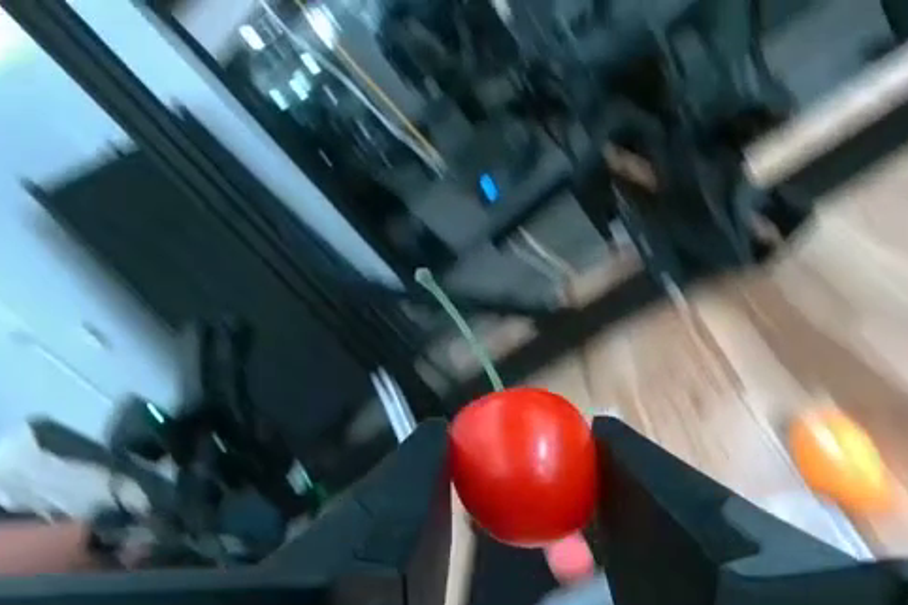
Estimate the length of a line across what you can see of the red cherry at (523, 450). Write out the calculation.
Real span ≈ 2.5 cm
Edge pixels: (523, 389), (523, 545)
Span in pixels = 545 − 389 = 156 px
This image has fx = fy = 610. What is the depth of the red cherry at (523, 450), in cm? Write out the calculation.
Distance = focal length × real span / span in pixels = 610 × 2.5 / 156 = 9.8 cm
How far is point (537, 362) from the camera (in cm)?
70.5
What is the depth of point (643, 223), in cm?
63.6
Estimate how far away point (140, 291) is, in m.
2.928
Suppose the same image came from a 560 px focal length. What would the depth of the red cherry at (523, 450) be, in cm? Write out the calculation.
Distance = focal length × real span / span in pixels = 560 × 2.5 / 156 = 9.0 cm
